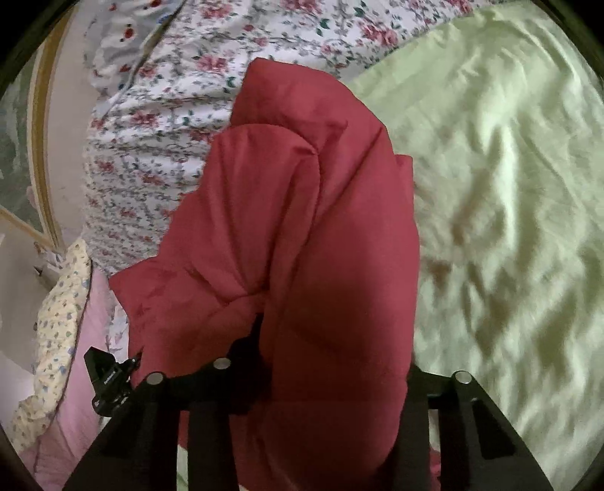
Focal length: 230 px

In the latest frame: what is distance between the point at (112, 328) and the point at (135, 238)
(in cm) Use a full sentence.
Taking depth into account, the point at (112, 328) and the point at (135, 238) are 36.3 cm apart.
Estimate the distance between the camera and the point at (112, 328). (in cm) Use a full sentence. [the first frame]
The camera sees the point at (112, 328) at a depth of 55.8 cm.
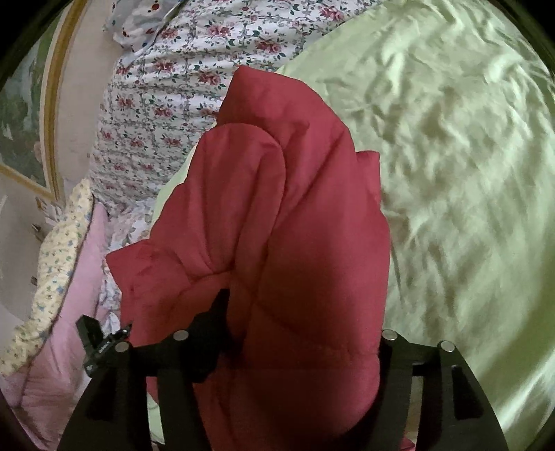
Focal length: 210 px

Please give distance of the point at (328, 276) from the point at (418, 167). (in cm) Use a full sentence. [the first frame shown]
A string stretched from the point at (328, 276) to the point at (418, 167) would measure 13.0 cm.
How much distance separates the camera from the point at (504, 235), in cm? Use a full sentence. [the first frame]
The distance from the camera to the point at (504, 235) comes out to 9.6 cm.
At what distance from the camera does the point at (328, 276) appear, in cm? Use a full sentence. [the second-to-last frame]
The z-distance from the camera to the point at (328, 276) is 8.0 cm.
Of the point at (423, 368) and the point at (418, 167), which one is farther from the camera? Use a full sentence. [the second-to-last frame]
Comparing the point at (418, 167) with the point at (423, 368), the object at greater depth is the point at (418, 167).
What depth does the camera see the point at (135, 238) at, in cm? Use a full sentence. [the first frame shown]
Measured from the camera, the point at (135, 238) is 49.5 cm away.
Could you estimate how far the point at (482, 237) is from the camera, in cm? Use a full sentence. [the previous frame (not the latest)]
The distance from the camera to the point at (482, 237) is 10.7 cm.
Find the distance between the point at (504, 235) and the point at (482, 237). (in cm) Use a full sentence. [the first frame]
The estimated distance from the point at (482, 237) to the point at (504, 235) is 1.4 cm.
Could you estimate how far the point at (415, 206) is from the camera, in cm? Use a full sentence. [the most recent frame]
Looking through the camera, the point at (415, 206) is about 12.4 cm away.
